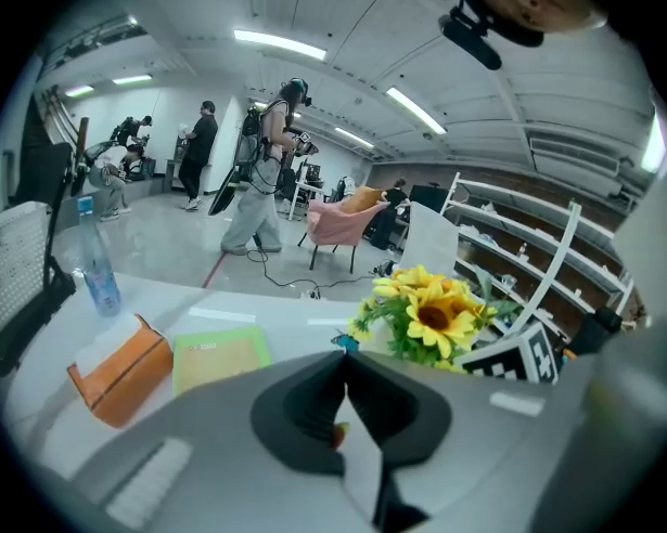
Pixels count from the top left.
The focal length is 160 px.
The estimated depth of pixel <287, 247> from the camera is 75 in.
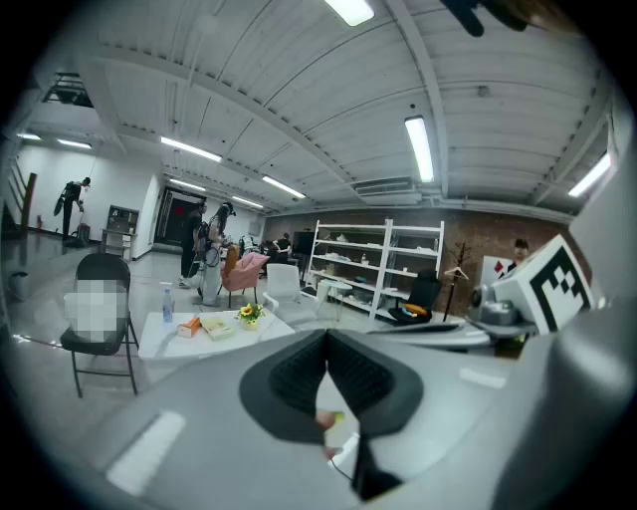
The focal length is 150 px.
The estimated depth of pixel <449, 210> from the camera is 102 in.
